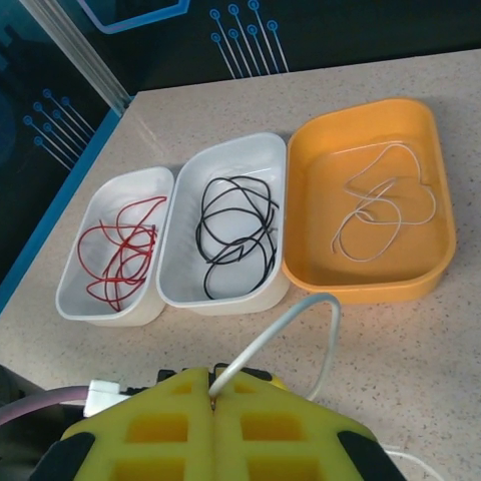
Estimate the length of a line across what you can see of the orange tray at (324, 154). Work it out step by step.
Actual span ≈ 16.3 cm
Edges: (286, 203), (449, 198)
Span in pixels = √((449 − 286)² + (203 − 198)²) = 163 px
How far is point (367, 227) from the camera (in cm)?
45.5
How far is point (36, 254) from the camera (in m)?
0.76
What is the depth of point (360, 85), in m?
0.58
